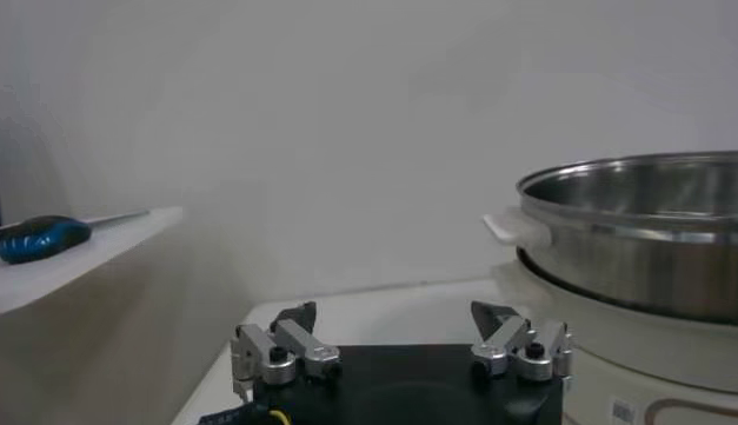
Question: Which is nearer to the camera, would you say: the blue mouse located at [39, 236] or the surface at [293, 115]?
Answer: The blue mouse located at [39, 236].

